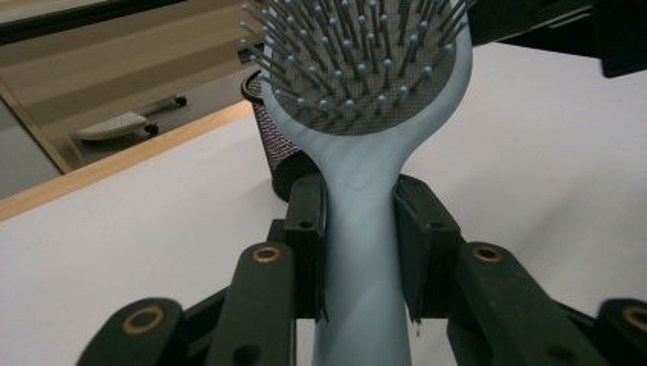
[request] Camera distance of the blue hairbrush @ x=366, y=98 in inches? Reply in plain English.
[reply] Roughly 3.9 inches.
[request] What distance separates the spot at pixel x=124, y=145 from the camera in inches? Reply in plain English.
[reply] Roughly 66.8 inches from the viewpoint.
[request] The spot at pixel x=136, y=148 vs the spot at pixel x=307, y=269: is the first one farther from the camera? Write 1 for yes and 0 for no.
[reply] 1
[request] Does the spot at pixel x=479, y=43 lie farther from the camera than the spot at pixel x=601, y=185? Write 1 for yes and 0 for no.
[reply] 0
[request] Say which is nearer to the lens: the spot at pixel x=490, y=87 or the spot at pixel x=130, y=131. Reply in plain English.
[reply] Going with the spot at pixel x=490, y=87.
